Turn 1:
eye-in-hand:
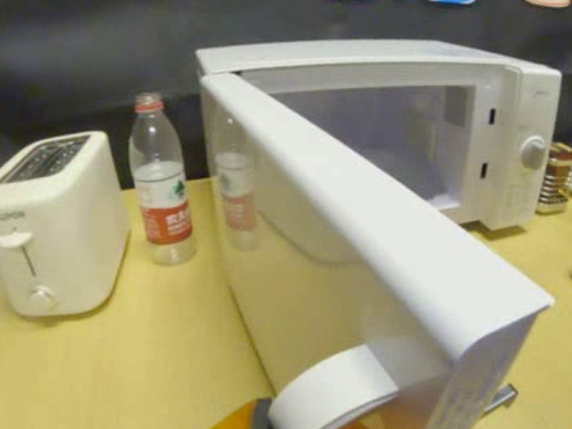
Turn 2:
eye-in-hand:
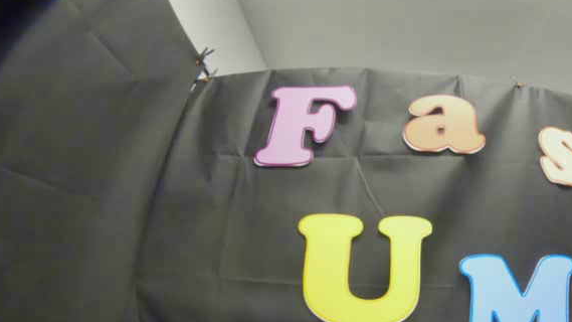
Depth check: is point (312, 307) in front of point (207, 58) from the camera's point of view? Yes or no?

yes

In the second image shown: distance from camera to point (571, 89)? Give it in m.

Point (571, 89) appears at a camera distance of 1.813 m.

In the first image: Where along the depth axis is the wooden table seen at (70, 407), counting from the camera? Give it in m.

The scene depth at the wooden table seen at (70, 407) is 0.328 m.

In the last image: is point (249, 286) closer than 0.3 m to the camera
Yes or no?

no

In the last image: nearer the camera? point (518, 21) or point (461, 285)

Checking point (518, 21) against point (461, 285), the one with less depth is point (461, 285).

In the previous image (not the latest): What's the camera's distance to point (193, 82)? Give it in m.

Point (193, 82) sits 0.727 m from the camera.

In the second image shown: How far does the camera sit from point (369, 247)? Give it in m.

Point (369, 247) is at a depth of 0.790 m.

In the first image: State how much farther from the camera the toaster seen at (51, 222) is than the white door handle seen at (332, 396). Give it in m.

Along the optical axis, the toaster seen at (51, 222) is offset behind the white door handle seen at (332, 396) by 0.275 m.

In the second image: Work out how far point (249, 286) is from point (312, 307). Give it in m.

The distance separating point (249, 286) and point (312, 307) is roughly 0.182 m.

